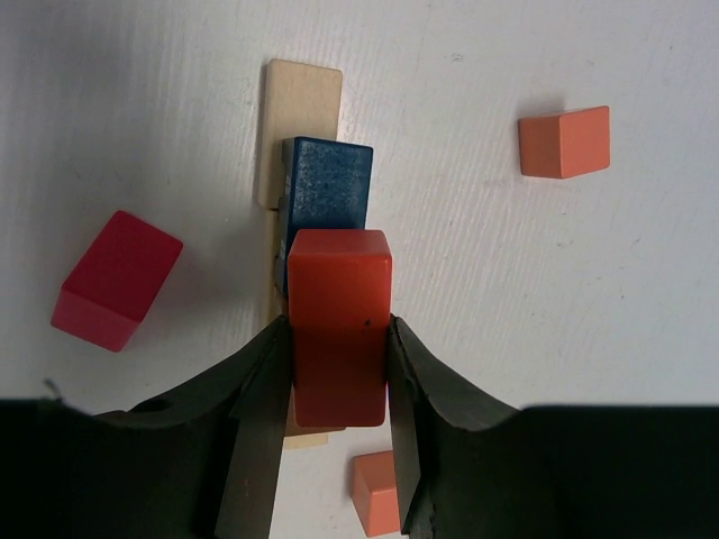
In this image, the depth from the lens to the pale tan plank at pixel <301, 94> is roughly 0.177 m.
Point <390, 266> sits 0.124 m from the camera.
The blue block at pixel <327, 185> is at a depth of 0.161 m.
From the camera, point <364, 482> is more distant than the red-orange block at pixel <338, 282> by 0.109 m.
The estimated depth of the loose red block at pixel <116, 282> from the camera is 0.167 m.
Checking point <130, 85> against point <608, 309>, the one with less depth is point <130, 85>.
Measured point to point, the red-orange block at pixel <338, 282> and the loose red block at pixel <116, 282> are 0.097 m apart.
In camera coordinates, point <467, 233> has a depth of 0.235 m.
